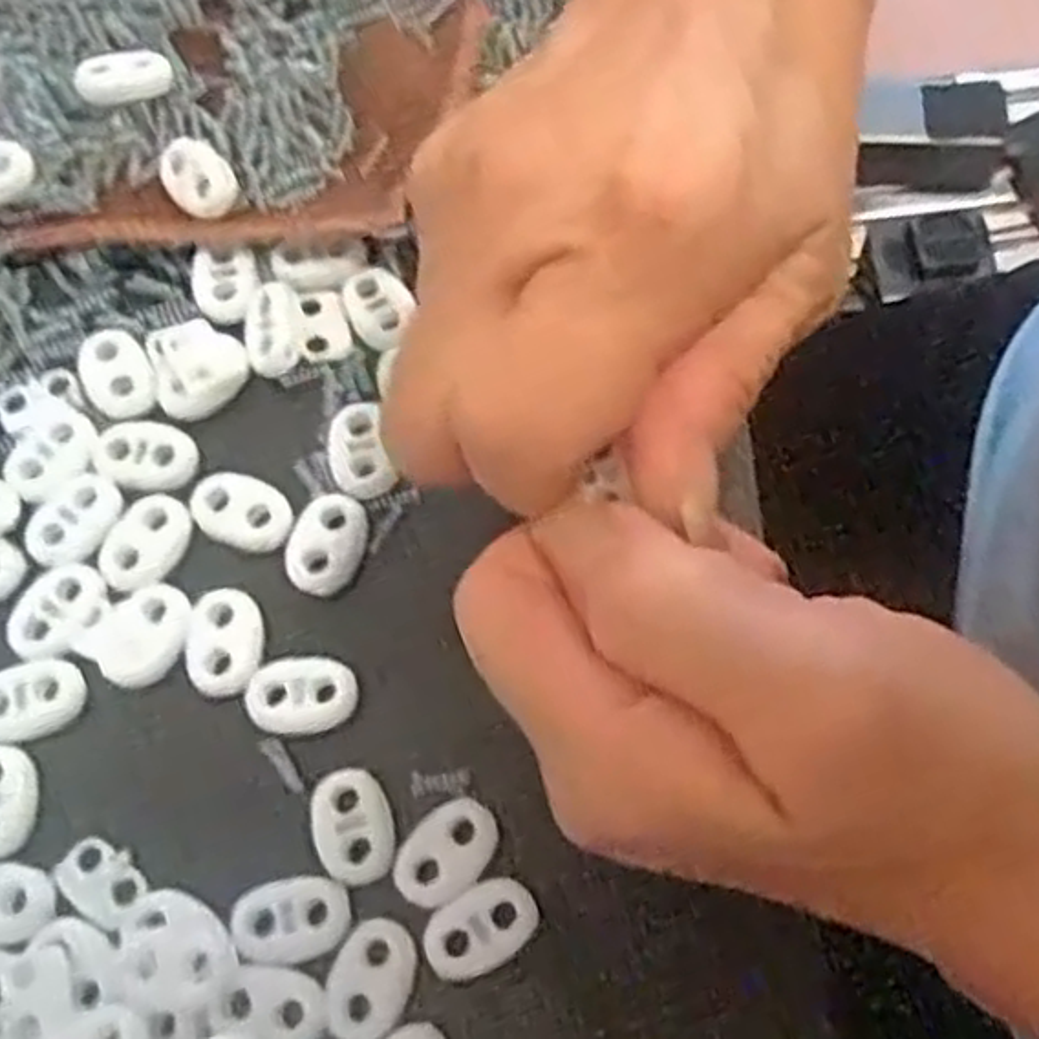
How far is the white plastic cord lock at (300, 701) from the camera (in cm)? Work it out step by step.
Edge pixels: (242, 698), (359, 697)
True size ~ 2.4 cm
Size in pixels = sqrt((359 - 242)**2 + (698 - 697)**2) = 117 px
Focal length ~ 1190 px
Distance from the camera = focal length * true size / size in pixels = 1190 * 2.4 / 117 = 24.4 cm
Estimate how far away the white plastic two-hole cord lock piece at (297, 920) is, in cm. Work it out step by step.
Edge pixels: (229, 920), (351, 920)
True size ~ 2.4 cm
Size in pixels = 351 - 229 = 122 px
Distance from the camera = focal length * true size / size in pixels = 1190 * 2.4 / 122 = 23.4 cm
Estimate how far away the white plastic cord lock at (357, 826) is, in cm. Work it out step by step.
Edge pixels: (352, 768), (352, 886)
True size ~ 2.4 cm
Size in pixels = 886 - 768 = 118 px
Distance from the camera = focal length * true size / size in pixels = 1190 * 2.4 / 118 = 24.2 cm
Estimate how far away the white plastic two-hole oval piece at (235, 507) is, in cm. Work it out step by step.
Edge pixels: (191, 512), (293, 512)
True size ~ 2.3 cm
Size in pixels = 293 - 191 = 102 px
Distance from the camera = focal length * true size / size in pixels = 1190 * 2.3 / 102 = 26.8 cm
